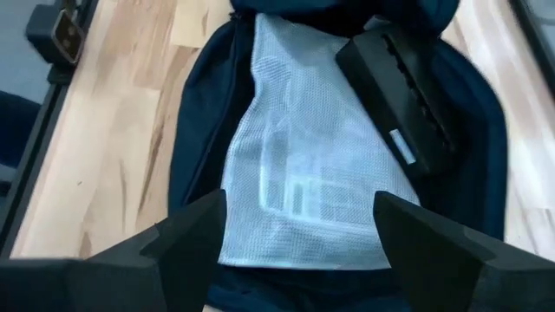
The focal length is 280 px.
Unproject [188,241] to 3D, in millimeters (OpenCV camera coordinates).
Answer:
(-22, 21, 70)

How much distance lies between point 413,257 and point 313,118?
0.667 ft

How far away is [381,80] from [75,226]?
0.337m

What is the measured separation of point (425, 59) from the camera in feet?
1.096

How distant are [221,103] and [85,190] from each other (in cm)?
16.2

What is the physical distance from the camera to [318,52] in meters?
0.325

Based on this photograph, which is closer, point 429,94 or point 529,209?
point 429,94

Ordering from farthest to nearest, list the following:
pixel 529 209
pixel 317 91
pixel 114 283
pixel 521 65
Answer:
pixel 521 65, pixel 529 209, pixel 317 91, pixel 114 283

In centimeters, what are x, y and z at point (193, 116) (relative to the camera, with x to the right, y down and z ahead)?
(-8.1, -3.9, 27.2)

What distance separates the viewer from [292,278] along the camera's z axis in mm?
246

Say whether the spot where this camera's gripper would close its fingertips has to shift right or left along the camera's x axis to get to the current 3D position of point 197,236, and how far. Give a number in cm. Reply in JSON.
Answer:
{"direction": "left", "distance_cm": 3.2}

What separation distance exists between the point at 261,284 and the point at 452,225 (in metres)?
0.184

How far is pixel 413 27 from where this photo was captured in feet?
1.174

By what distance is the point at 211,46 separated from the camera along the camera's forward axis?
1.051 ft

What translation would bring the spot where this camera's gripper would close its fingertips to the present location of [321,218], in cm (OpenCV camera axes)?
(2.7, 3.4, 12.9)

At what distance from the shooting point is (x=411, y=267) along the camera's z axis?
0.082 m

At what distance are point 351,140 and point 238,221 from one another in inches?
5.29

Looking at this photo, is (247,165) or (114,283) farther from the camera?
(247,165)

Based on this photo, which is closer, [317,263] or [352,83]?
[317,263]

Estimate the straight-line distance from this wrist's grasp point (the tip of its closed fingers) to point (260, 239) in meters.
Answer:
0.122

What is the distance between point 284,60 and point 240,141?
10.4 centimetres

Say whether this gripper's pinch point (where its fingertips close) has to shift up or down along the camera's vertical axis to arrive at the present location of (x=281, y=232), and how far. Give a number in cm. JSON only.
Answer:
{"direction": "down", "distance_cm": 4.2}

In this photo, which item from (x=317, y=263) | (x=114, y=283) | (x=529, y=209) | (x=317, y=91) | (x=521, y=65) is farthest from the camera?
(x=521, y=65)

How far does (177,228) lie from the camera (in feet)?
0.234

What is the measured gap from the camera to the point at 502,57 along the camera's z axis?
49.6cm

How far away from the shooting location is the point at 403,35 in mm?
338

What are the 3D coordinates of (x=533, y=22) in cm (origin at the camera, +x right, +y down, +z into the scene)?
(49.4, -25.7, 53.8)
